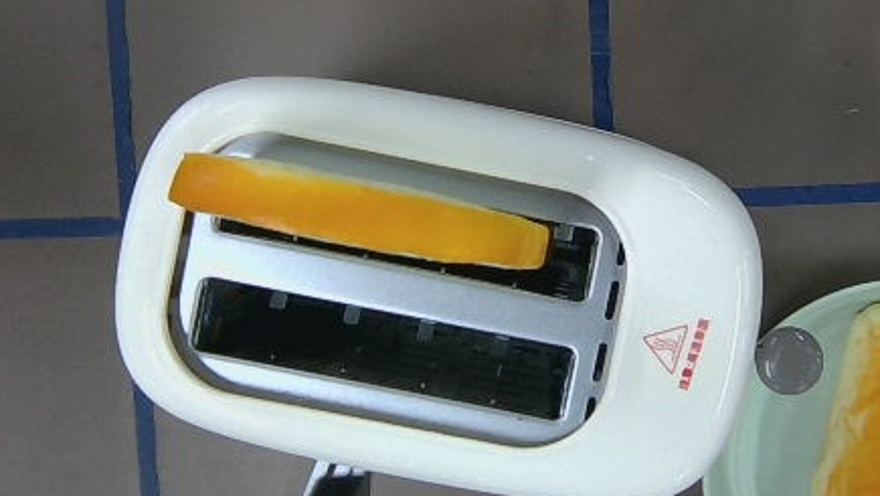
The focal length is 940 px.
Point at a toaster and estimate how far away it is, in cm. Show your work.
Location: (585, 377)
Endpoints: (123, 233), (754, 347)
Size in pixels = sqrt((754 - 123)**2 + (347 - 233)**2) = 641 px
True size ~ 21.8 cm
Depth = focal length * true size / size in pixels = 940 * 21.8 / 641 = 32.0 cm
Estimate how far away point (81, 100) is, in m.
0.479
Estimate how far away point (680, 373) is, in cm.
31.9
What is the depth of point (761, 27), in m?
0.475
